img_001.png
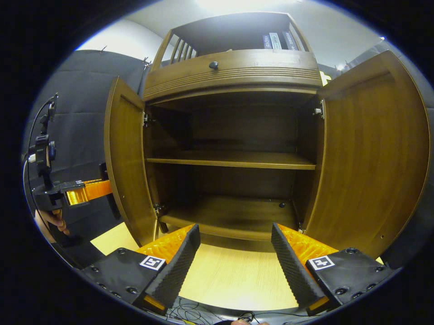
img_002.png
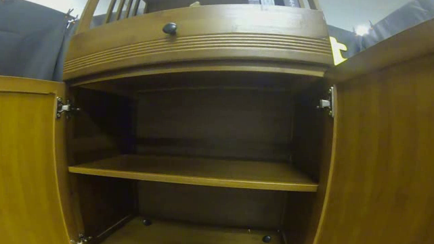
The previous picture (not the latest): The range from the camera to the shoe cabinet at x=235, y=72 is 0.316 meters.
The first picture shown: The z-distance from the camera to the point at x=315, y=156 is 0.328 meters.
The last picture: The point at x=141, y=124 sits 0.720 meters from the camera.
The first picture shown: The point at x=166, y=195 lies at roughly 0.586 meters from the camera.
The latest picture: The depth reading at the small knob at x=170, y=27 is 0.368 meters.
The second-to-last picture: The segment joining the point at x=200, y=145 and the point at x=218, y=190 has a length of 0.291 meters.
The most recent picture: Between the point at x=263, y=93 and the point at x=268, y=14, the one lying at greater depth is the point at x=263, y=93.
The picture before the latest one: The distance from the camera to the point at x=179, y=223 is 0.502 meters.
